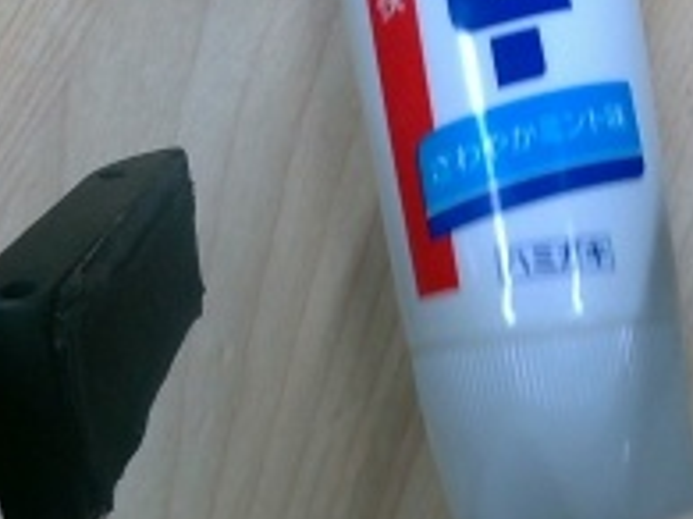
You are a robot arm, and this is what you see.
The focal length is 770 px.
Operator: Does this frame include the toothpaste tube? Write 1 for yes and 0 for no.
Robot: 1
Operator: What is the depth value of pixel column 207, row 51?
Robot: 5.6 inches.
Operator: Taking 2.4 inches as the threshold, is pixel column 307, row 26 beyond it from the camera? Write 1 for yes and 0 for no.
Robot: 1
